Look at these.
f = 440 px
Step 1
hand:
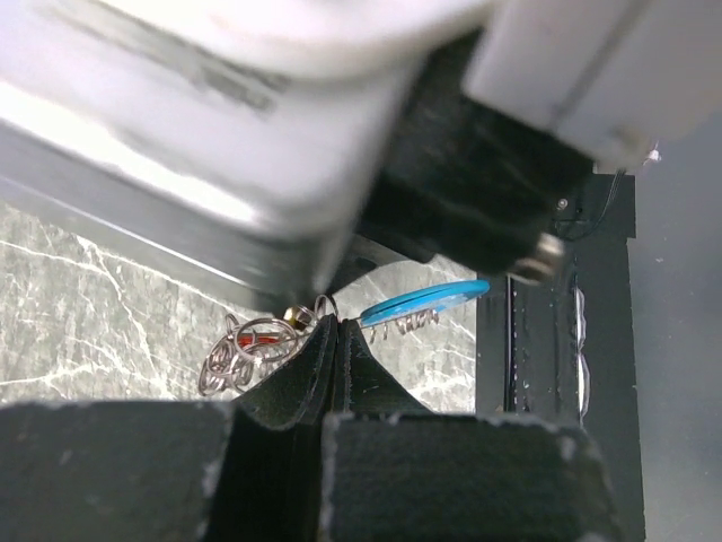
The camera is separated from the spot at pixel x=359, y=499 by 3 centimetres.
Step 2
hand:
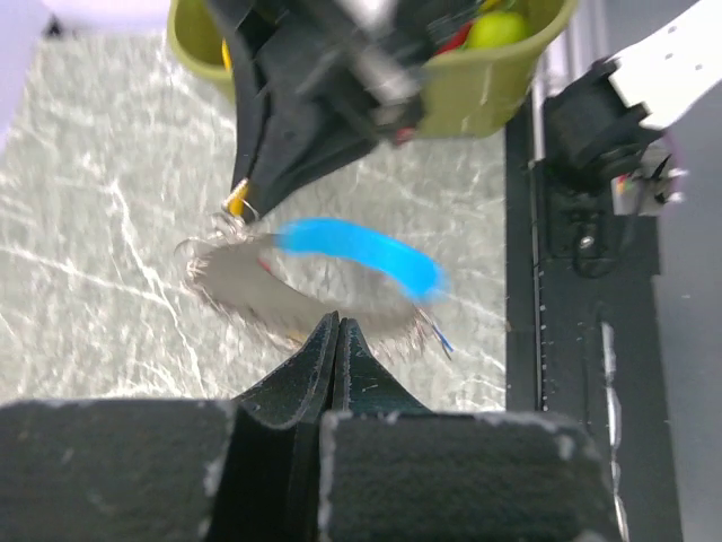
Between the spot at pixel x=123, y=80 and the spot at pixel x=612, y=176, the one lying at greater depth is the spot at pixel x=123, y=80.
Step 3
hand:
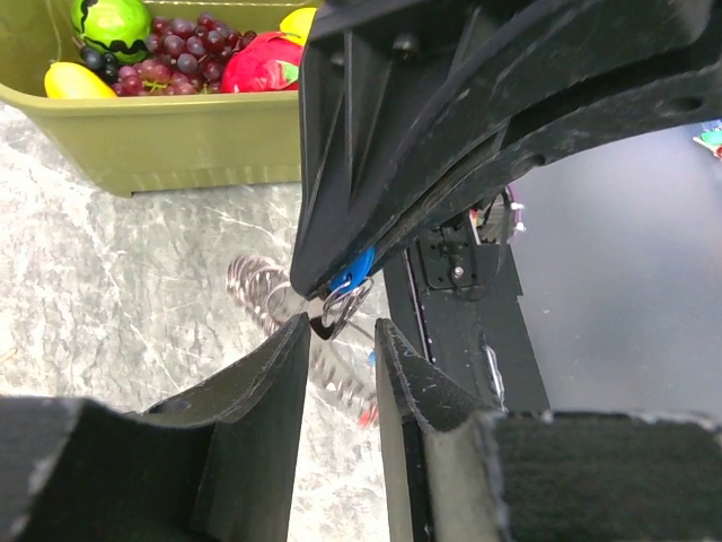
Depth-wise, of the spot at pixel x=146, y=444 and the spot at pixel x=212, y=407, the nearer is the spot at pixel x=146, y=444.
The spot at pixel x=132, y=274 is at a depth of 46 centimetres.
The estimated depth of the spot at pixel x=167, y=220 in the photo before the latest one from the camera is 57 centimetres.
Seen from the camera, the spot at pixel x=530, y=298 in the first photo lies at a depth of 45 centimetres.
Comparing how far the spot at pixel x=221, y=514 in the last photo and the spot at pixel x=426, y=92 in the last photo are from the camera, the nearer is the spot at pixel x=221, y=514 in the last photo.
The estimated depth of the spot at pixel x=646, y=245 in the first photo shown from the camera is 44 centimetres.
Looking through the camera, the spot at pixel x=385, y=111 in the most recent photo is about 12 centimetres away.
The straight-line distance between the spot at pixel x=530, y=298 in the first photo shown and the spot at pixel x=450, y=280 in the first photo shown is 8 centimetres.
